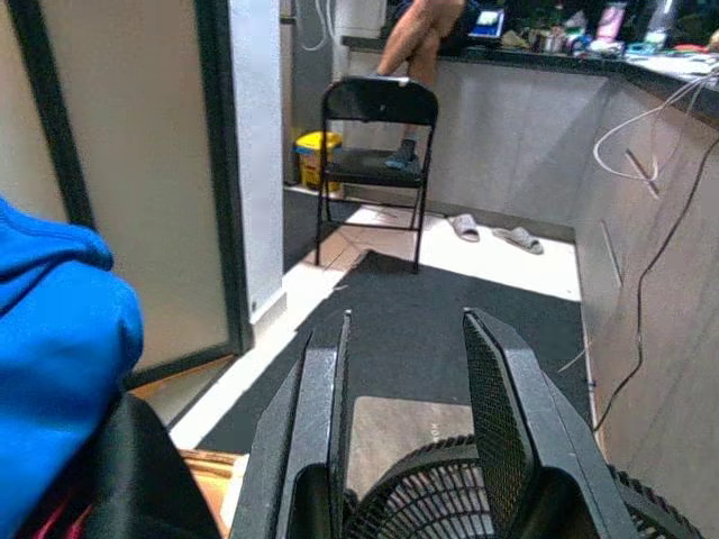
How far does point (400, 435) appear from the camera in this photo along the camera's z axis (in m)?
1.058

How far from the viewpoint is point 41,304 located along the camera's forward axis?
20.7 centimetres

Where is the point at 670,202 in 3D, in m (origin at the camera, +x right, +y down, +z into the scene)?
(0.627, -0.126, 0.924)

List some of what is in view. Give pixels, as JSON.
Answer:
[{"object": "black folding chair", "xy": [376, 124]}]

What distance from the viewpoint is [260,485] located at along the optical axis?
65mm

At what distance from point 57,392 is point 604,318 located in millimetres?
1281

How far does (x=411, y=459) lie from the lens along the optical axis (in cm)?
41.2

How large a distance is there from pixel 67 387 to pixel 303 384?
174 millimetres

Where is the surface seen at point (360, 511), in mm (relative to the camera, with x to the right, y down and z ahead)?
(-2, 237, 435)

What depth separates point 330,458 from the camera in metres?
0.067

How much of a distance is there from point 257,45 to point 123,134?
35.5 cm

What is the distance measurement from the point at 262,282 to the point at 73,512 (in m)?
1.057

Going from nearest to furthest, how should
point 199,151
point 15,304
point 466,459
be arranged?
point 15,304, point 466,459, point 199,151

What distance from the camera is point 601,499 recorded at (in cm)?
6.3

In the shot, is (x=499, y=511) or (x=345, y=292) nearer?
(x=499, y=511)

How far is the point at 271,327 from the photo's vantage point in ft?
4.411

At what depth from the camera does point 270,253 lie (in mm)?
1248

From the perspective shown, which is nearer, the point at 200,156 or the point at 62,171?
the point at 62,171
